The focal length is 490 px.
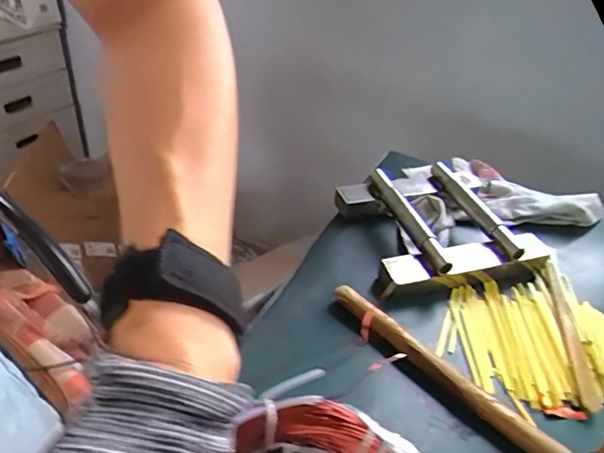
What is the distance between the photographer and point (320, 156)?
4.731 feet

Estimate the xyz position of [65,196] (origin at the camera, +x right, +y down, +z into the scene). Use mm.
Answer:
(-679, -86, 1404)

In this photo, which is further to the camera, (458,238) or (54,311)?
(54,311)

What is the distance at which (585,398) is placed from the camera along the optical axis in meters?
0.441

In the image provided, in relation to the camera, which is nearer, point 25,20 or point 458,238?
point 458,238

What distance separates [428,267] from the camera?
53.3 cm

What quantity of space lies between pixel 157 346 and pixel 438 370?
1.091 feet

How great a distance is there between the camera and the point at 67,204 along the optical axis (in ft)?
4.604

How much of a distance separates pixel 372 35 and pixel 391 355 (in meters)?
0.525

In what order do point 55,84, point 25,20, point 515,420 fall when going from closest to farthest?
point 515,420 < point 25,20 < point 55,84

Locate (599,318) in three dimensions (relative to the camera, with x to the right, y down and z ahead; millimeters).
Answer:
(324, 100, 533)

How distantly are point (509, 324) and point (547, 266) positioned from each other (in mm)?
116

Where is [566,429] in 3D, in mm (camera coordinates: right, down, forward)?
(228, 176, 423)

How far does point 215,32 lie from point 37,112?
56.93 inches

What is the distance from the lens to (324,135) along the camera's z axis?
1.427 m

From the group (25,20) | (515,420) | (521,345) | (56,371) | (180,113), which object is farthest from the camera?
(25,20)

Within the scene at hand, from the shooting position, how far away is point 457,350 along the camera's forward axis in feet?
1.579

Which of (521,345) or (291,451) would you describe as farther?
(521,345)

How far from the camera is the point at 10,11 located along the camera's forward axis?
1.351 metres

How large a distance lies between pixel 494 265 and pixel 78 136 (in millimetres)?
1485

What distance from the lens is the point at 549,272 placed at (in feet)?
1.884

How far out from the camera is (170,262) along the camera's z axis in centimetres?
17.7

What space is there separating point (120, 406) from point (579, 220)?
681 millimetres
